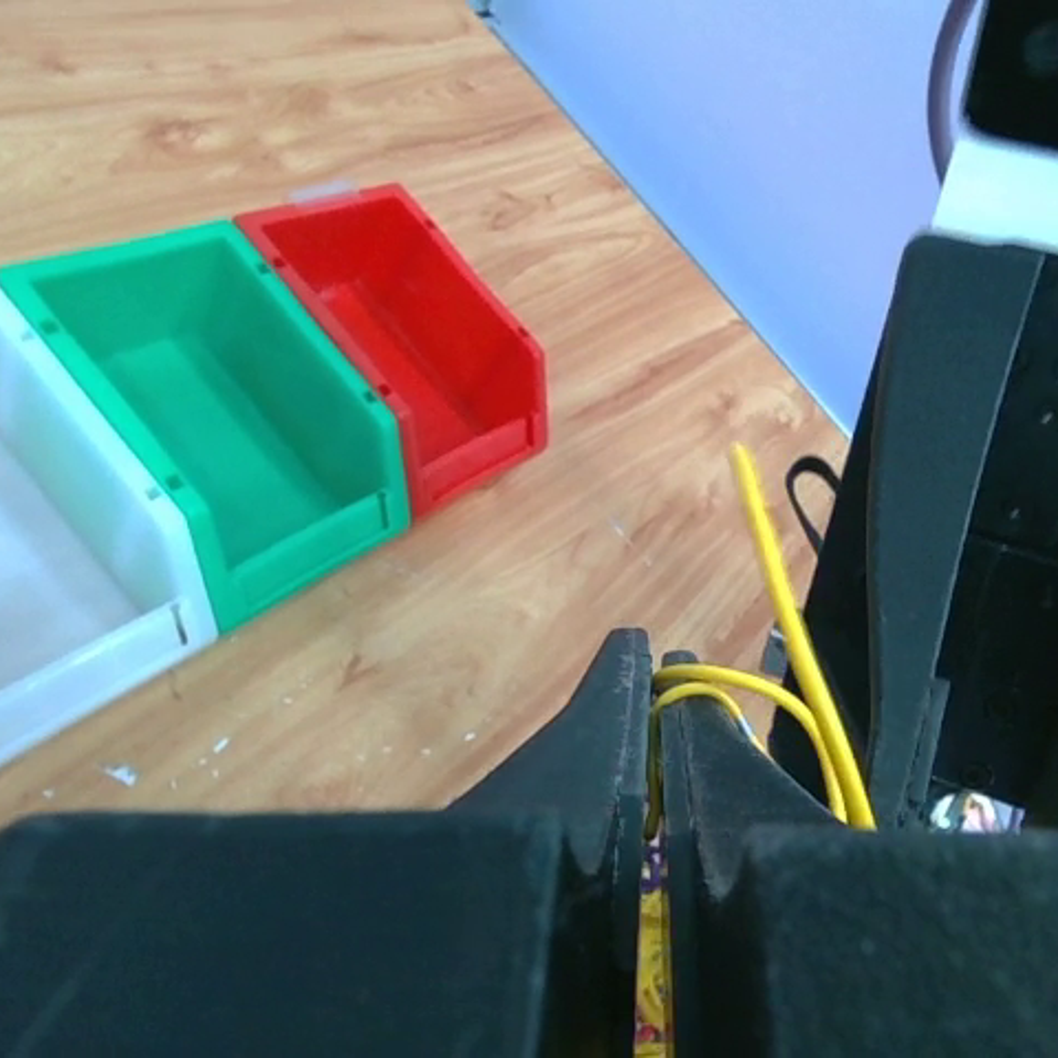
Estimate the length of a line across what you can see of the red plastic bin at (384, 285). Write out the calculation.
Physical size ≈ 18.4 cm
Opposite edges: (335, 198), (501, 471)
Size in pixels = √((501 − 335)² + (471 − 198)²) = 320 px
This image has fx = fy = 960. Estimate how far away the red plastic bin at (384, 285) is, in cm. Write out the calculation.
Distance = focal length × physical size ÷ size in pixels = 960 × 18.4 ÷ 320 = 55.2 cm
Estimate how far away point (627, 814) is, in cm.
8.1
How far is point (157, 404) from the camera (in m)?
0.507
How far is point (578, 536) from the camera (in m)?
0.626
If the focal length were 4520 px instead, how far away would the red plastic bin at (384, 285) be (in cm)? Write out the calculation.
Distance = focal length × physical size ÷ size in pixels = 4520 × 18.4 ÷ 320 = 259.9 cm
